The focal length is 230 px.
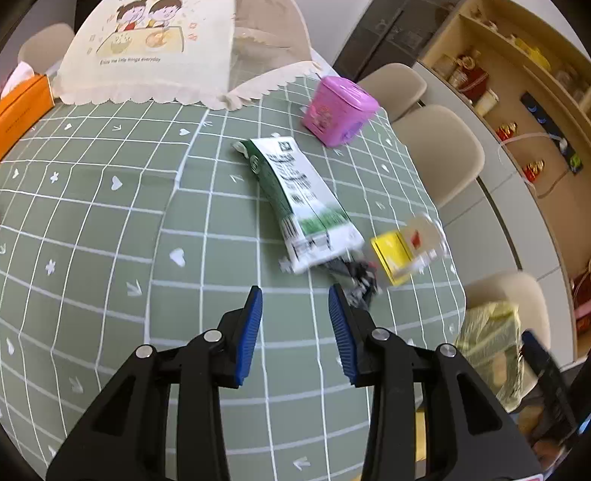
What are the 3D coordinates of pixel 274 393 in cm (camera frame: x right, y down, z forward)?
(-1.6, 12.3, 15.7)

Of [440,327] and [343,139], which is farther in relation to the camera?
[343,139]

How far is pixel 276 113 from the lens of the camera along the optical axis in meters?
0.323

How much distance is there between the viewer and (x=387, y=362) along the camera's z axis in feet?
0.200

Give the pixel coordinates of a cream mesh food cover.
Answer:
[153,48]

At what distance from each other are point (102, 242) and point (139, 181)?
74mm

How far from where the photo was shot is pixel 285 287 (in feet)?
0.669

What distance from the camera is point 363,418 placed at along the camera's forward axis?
167 mm

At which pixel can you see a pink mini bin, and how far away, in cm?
[337,109], 27.2 cm

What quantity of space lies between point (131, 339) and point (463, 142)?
1.028 m

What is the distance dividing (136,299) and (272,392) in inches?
5.17

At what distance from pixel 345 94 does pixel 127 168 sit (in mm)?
278

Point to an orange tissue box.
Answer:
(17, 113)

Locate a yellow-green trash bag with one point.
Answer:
(488,346)

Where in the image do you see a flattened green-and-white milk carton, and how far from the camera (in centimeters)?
(304, 199), 21.2 centimeters

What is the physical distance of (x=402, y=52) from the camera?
3.153 feet

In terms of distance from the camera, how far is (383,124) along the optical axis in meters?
0.475

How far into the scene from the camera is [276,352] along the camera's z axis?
17.4 cm

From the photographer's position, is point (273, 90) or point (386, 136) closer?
point (273, 90)

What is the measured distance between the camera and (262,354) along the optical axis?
0.169 meters

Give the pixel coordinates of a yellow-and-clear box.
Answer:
[405,248]

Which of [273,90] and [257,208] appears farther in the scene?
[273,90]

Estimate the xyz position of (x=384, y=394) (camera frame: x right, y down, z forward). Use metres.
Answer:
(0.024, 0.041, 0.049)
